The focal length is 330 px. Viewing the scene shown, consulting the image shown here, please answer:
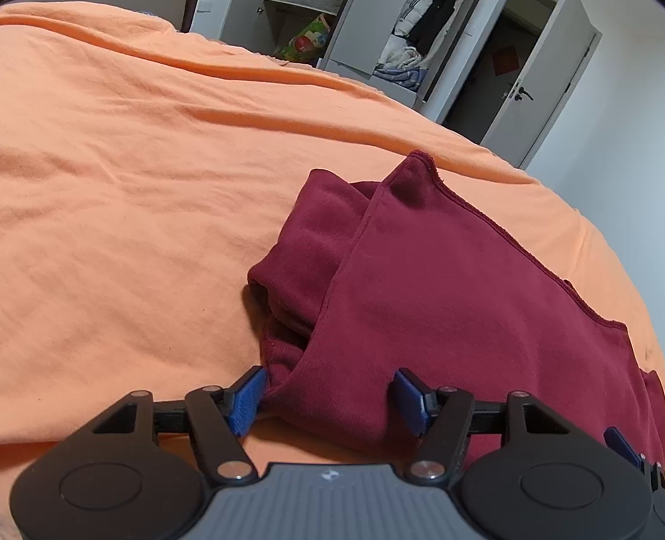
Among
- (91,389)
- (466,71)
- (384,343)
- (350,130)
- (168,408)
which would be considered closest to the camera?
(168,408)

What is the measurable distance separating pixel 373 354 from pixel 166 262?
12.9 cm

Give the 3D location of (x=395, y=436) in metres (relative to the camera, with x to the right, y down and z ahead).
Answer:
(0.032, 0.083, 0.149)

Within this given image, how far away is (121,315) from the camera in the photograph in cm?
13.7

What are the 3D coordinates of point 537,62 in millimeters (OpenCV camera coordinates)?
(1431, -1492, 1626)

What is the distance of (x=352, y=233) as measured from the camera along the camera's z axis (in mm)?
238

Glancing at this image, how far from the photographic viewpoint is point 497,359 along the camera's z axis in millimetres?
203

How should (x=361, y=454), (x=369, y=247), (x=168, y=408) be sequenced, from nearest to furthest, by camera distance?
(x=168, y=408)
(x=361, y=454)
(x=369, y=247)

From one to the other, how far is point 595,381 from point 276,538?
31.9 centimetres

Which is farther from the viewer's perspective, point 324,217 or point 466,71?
point 466,71

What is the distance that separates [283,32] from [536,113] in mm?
2674

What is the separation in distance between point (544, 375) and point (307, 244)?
0.210 metres

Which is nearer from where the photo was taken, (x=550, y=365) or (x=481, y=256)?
(x=550, y=365)

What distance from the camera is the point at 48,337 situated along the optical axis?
111mm

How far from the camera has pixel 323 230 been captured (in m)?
0.226

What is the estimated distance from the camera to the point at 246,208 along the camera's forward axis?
240mm

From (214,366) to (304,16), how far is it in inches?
149.15

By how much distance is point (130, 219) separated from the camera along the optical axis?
18.7cm

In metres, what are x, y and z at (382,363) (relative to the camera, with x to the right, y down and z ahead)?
(0.028, 0.051, 0.175)

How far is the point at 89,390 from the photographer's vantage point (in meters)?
0.109

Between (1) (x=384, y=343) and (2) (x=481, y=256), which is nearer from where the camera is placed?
(1) (x=384, y=343)

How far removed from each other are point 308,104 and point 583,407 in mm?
526

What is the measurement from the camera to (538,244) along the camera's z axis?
0.454 m
